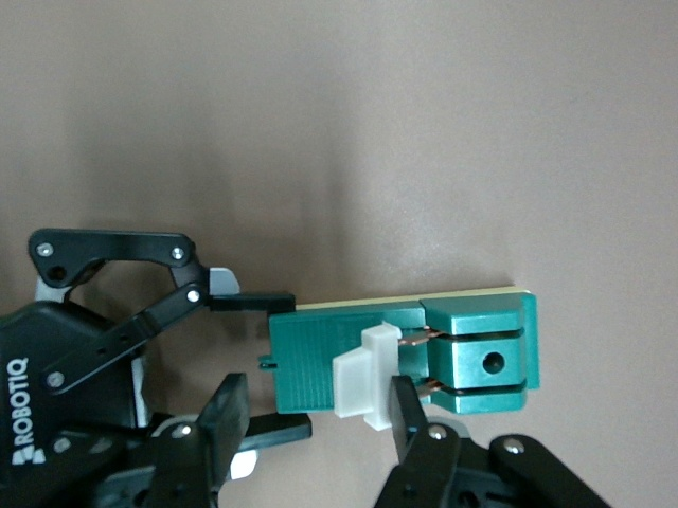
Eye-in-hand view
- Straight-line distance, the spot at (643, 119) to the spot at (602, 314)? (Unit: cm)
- Estimated: 10.0 centimetres.
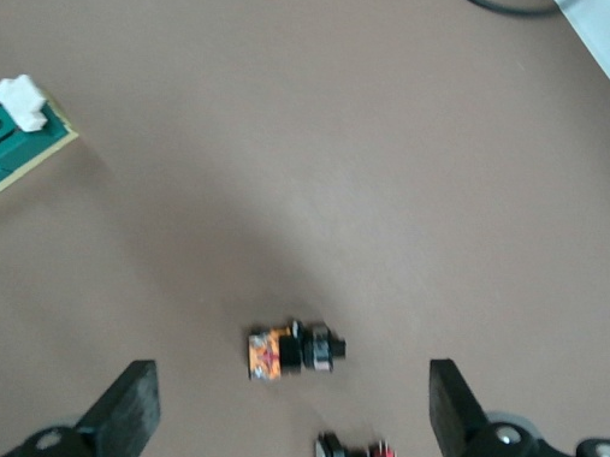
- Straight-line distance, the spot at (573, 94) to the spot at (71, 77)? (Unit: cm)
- Estimated: 43.2 centimetres.
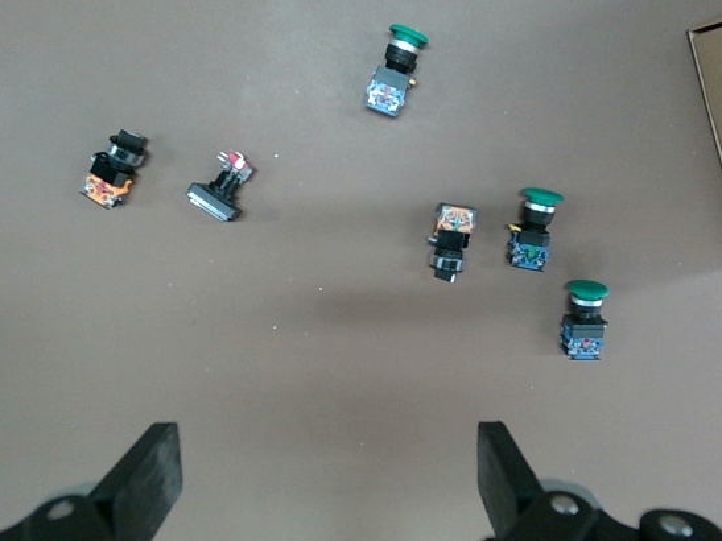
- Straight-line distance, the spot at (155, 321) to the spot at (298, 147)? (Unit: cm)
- Estimated: 25.0 centimetres.
